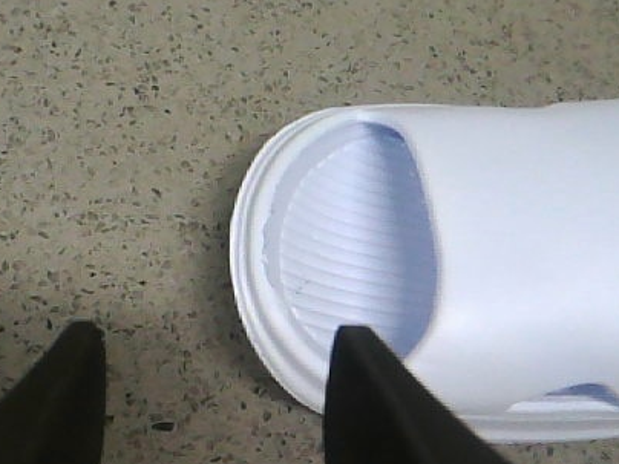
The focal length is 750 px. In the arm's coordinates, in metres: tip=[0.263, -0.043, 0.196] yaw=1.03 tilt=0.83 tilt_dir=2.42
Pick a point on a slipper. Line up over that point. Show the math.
Slipper: pixel (523, 250)
Going straight down, the gripper lands at: (139, 437)
Gap right in the image ≈ 0.086 m
Gap up in the image ≈ 0.043 m
Image right, in the arm's axes = (cos(yaw), sin(yaw)) = (cos(1.03), sin(1.03)) = (0.515, 0.857)
Image up, in the arm's axes = (-sin(yaw), cos(yaw)) = (-0.857, 0.515)
Move = gap right × image right + gap up × image up = 0.086 × (0.515, 0.857) + 0.043 × (-0.857, 0.515) = (0.007, 0.096) m
Target = tip + move = (0.263, -0.043) + (0.007, 0.096) = (0.270, 0.053) m
Distance to move = √(0.007² + 0.096²) = 0.096 m
Lined up before moving (within 0.02 m)? 0.096 ≥ 0.02, so no
